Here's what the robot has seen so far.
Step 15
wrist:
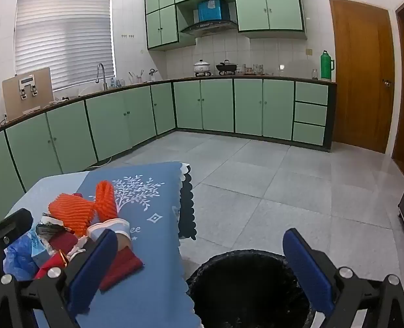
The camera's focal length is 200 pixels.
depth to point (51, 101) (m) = 1.5
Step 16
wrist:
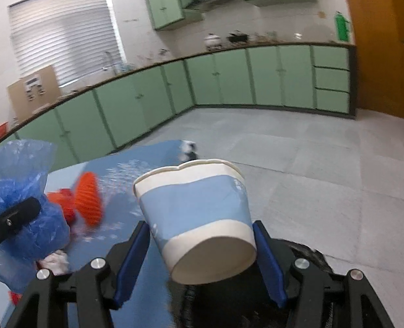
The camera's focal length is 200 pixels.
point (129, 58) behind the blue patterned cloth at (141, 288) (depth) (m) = 2.1
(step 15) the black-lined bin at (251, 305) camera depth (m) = 0.5
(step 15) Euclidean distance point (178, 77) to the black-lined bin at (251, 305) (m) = 3.3
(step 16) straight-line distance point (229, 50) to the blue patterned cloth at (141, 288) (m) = 2.4
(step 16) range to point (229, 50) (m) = 2.0
